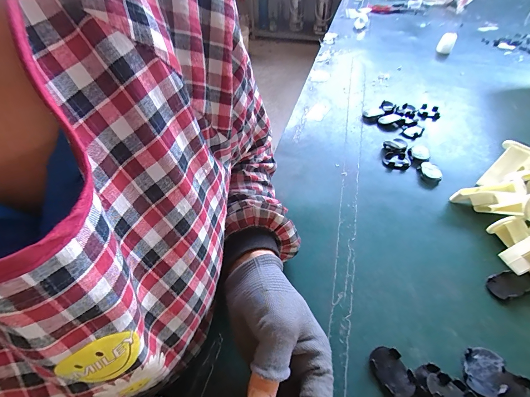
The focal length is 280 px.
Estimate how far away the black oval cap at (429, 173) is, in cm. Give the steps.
Opposite edges: (420, 164), (440, 180)
Real span ≈ 4.2 cm
Span in the image = sqrt((440 - 420)^2 + (180 - 164)^2) = 26 px
Distance from the camera = focal length * real span / span in the image = 280 * 4.2 / 26 = 45.2 cm
